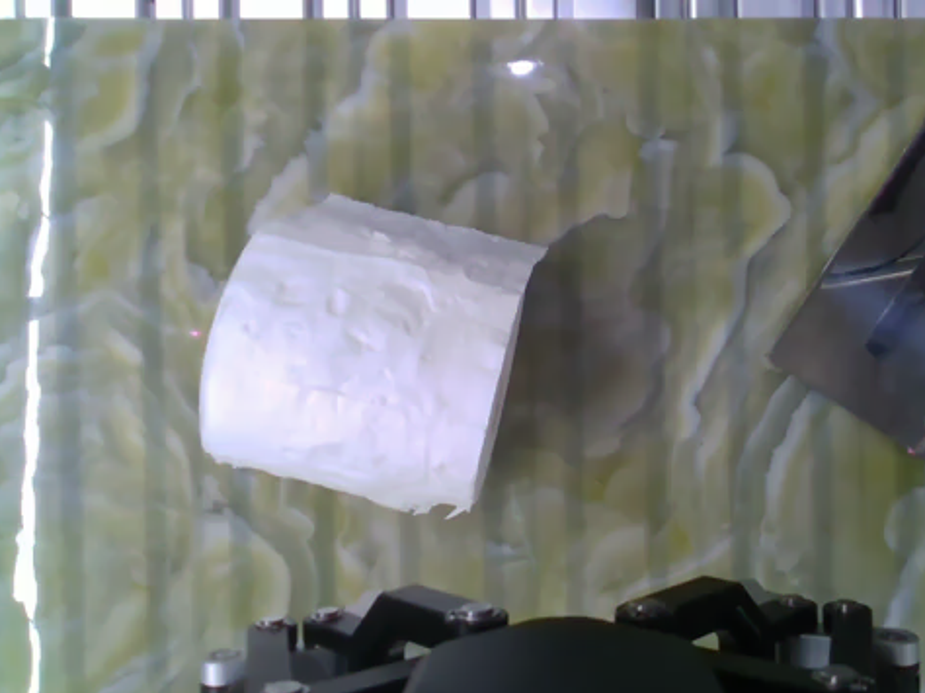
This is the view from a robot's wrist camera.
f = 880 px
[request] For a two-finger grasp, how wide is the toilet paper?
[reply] 11.0 centimeters
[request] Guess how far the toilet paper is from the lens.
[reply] 32.9 centimeters
